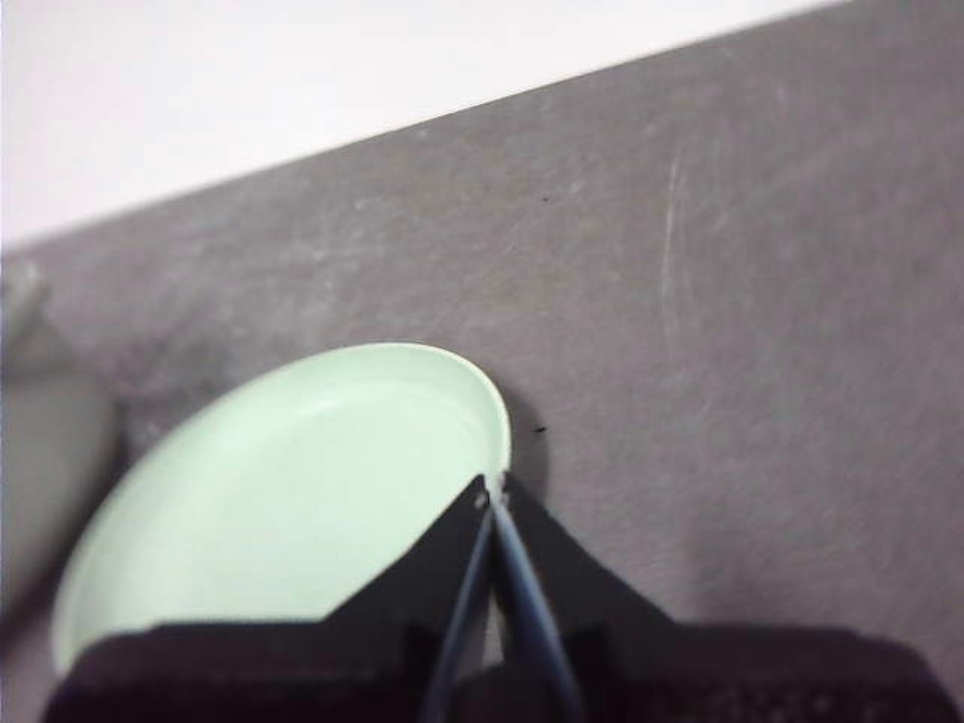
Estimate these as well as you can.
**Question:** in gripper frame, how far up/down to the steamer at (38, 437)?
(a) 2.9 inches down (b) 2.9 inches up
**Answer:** a

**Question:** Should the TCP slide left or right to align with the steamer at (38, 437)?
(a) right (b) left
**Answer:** b

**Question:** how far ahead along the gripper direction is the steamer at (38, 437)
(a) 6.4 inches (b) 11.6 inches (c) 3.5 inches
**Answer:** a

